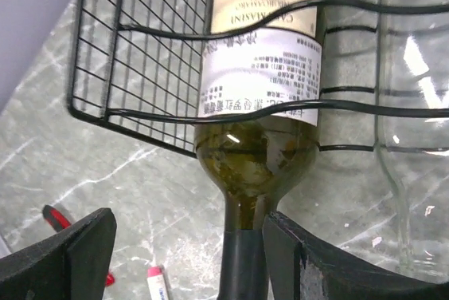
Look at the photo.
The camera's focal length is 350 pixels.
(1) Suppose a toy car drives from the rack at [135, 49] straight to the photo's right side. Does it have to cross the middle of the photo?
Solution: Yes.
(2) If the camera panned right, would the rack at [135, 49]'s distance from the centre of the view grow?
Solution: Yes.
